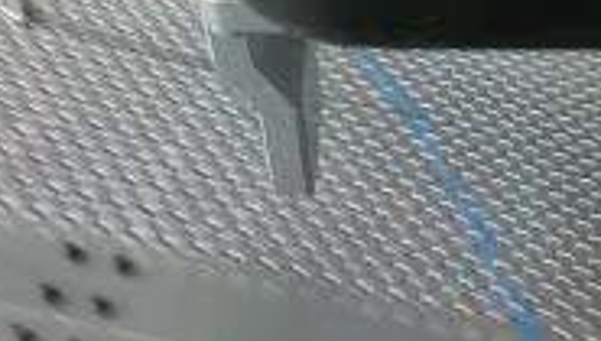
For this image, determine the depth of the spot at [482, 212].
25.2 inches.
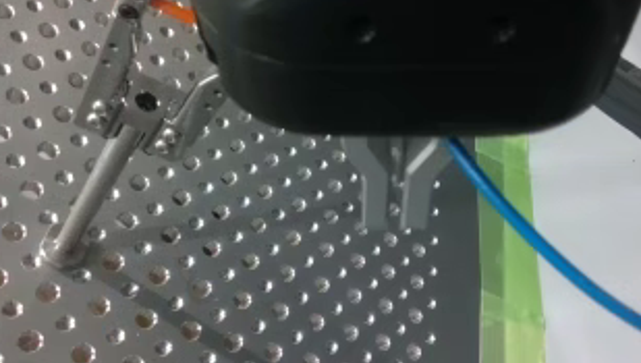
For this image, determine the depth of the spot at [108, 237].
11.0 inches.
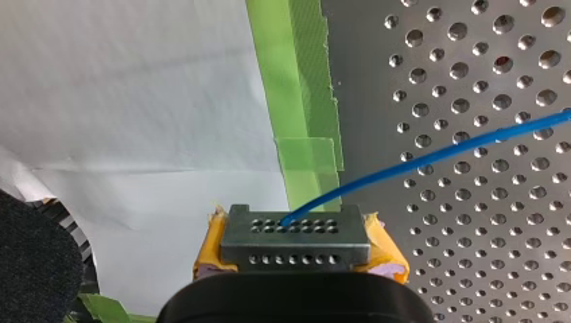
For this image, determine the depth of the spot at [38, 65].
12.2 inches.
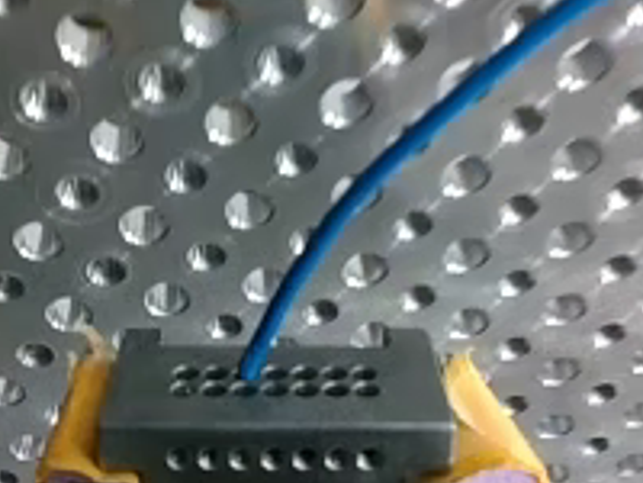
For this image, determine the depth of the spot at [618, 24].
6.3 inches.
